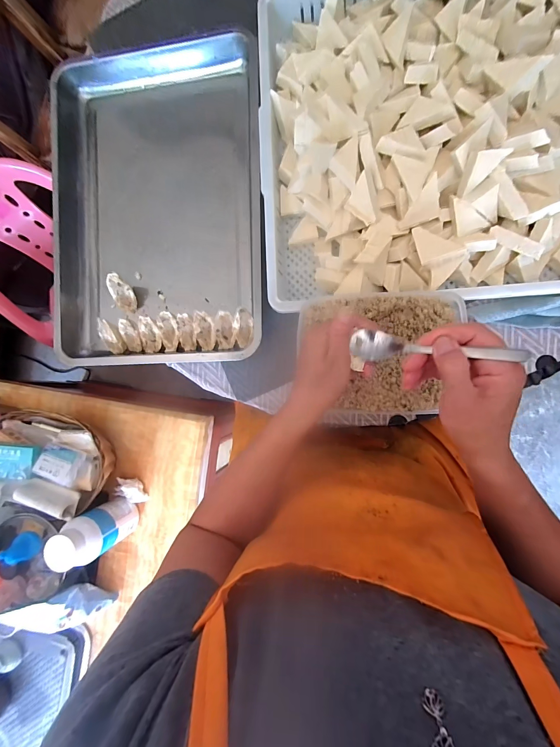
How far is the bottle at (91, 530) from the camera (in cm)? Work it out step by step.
Endpoints: (46, 565), (135, 504)
Actual span ≈ 20.1 cm
Apparent span = √((135 - 46)² + (565 - 504)²) = 108 px
Focal length ≈ 310 px
Depth = focal length · actual span / apparent span = 310 · 20.1 / 108 = 57.7 cm
